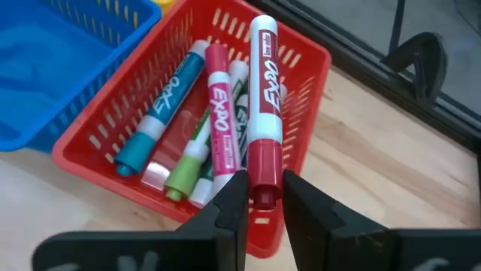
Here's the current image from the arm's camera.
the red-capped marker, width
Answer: 15 millimetres
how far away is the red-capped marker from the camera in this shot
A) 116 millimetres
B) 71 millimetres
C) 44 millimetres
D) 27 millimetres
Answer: A)
